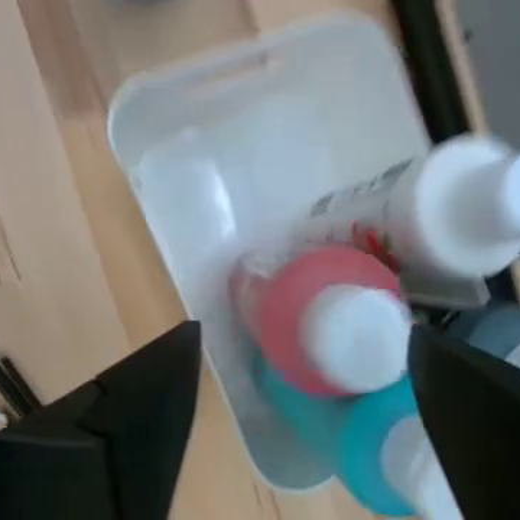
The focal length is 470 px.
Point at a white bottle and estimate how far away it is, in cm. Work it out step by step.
Location: (449, 215)
Edge pixels: (422, 163), (473, 278)
Span in pixels = √((473 − 422)² + (278 − 163)²) = 126 px
True span ≈ 4.5 cm
Depth = focal length × true span / span in pixels = 470 × 4.5 / 126 = 16.8 cm
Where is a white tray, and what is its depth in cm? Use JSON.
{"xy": [272, 122], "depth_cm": 29.3}
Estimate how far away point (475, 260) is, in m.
0.164
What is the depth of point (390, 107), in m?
0.239
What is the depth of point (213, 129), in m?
0.284
